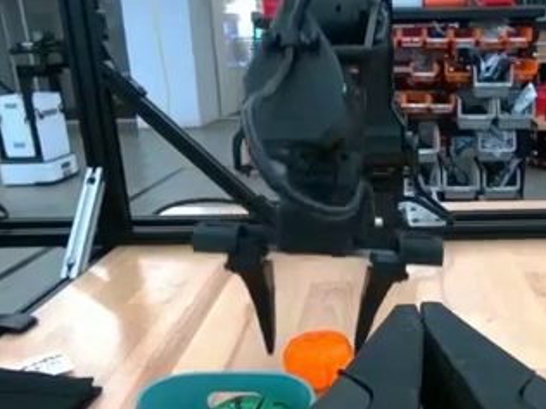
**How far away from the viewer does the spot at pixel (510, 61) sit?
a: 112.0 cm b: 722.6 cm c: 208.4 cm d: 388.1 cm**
c

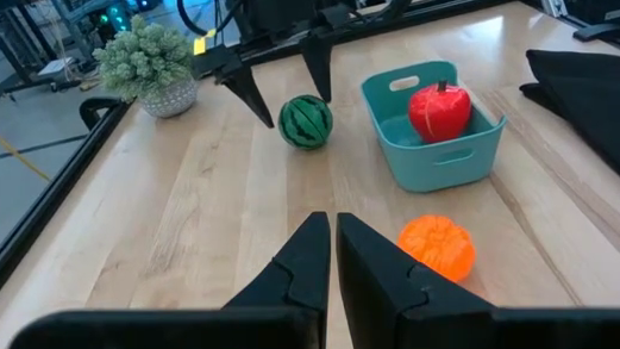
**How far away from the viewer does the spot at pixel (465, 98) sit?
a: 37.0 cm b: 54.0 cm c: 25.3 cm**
a

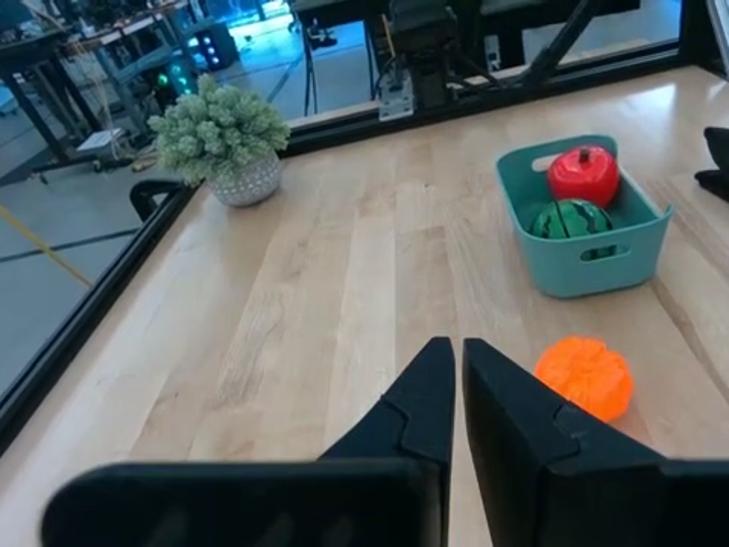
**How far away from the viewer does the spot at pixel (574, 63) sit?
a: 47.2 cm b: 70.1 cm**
b

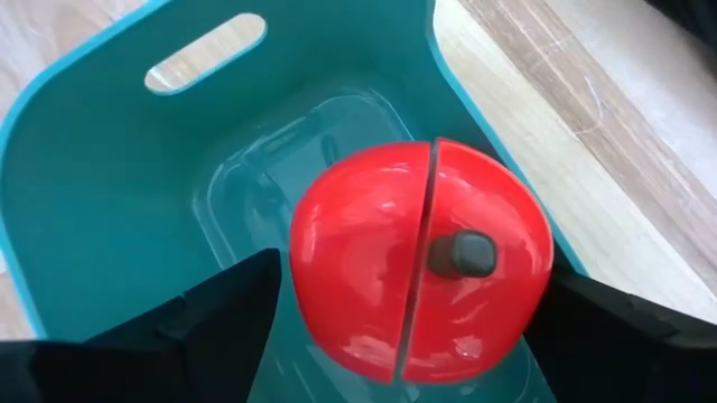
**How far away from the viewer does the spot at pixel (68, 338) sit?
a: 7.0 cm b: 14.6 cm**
a

